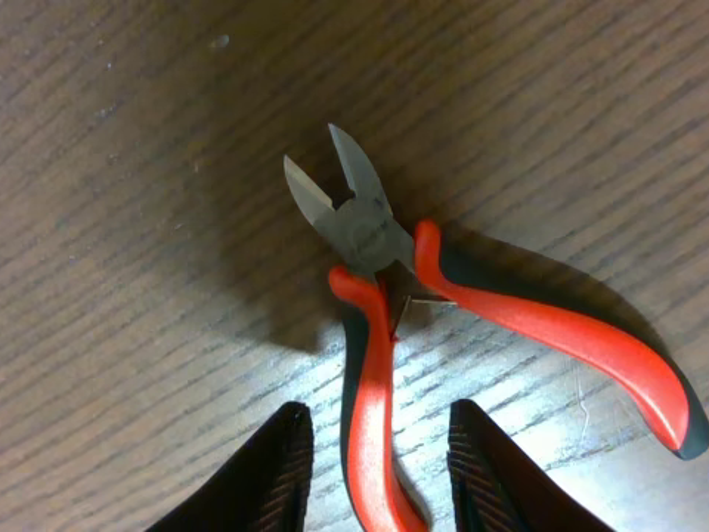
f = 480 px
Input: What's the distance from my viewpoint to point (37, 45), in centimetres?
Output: 10 cm
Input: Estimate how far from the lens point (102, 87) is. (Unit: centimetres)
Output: 10 cm
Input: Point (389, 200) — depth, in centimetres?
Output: 10 cm
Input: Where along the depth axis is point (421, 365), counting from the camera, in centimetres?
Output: 11 cm
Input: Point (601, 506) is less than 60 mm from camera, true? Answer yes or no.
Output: no
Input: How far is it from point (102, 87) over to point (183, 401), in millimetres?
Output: 73 mm
